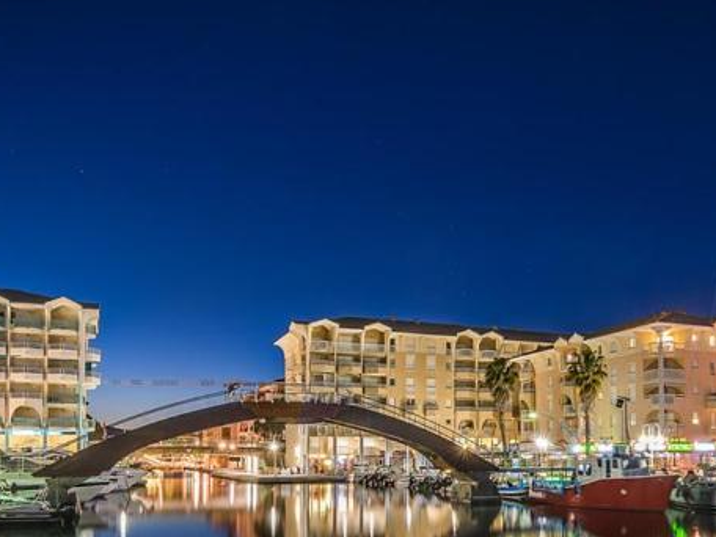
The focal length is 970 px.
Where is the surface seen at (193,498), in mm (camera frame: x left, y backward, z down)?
(11626, -72364, 16745)

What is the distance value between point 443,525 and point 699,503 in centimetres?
1506

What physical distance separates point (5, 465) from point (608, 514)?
34886 mm

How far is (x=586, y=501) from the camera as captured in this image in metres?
51.9

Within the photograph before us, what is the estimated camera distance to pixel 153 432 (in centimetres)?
4838

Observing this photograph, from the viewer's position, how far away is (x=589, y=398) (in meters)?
68.3

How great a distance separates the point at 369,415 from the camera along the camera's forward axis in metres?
51.4

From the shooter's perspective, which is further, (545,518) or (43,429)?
(43,429)

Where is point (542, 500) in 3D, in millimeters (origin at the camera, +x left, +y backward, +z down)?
(-10647, -54754, 13392)

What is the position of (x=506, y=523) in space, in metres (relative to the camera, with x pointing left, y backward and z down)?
(-7.00, -44.89, 12.05)

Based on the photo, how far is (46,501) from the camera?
154ft

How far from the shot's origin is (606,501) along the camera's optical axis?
168 ft

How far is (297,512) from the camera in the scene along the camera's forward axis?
54497 mm

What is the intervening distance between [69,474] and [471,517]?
63.6 ft

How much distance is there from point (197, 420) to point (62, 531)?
27.6ft

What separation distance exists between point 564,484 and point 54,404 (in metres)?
45.4

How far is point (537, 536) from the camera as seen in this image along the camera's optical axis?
1520 inches

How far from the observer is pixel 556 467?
7107 centimetres

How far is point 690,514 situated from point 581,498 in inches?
237
